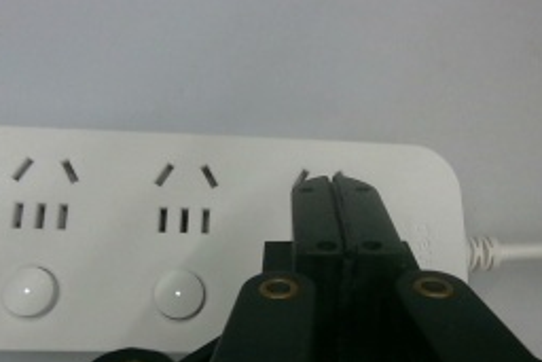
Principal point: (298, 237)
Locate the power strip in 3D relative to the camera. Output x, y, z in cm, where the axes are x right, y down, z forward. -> (-7.4, 0.1, 13.5)
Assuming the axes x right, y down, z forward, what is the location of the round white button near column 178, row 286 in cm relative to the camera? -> (-3.5, 1.4, 13.5)
